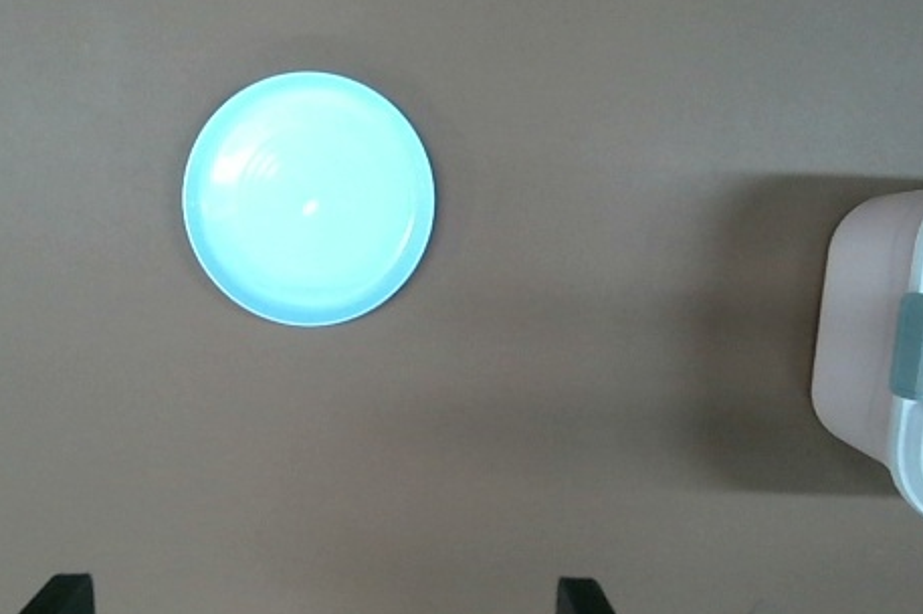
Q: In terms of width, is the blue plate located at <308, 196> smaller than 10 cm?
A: No.
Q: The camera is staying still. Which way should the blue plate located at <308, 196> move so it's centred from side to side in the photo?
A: Right.
